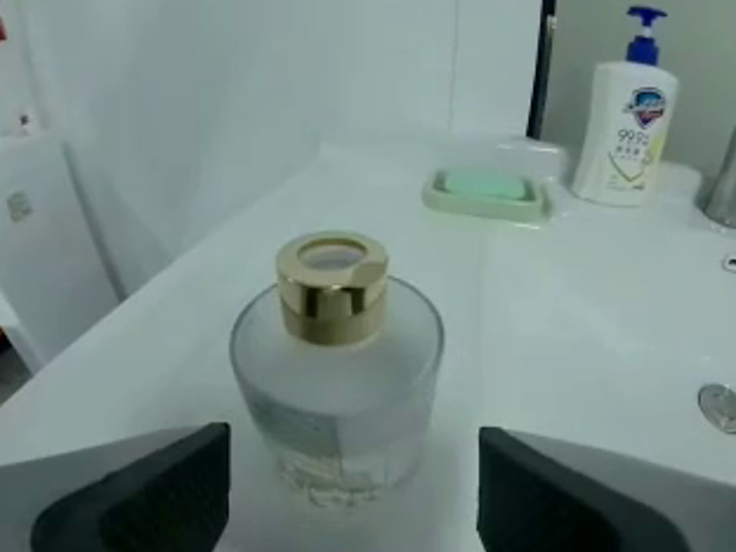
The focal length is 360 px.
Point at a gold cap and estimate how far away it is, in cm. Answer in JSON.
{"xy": [333, 279], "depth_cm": 9.2}
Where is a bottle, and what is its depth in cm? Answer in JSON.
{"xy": [633, 107], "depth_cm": 27.2}
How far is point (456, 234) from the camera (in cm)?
33.4
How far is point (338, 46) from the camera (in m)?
0.43
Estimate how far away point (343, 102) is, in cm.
47.0
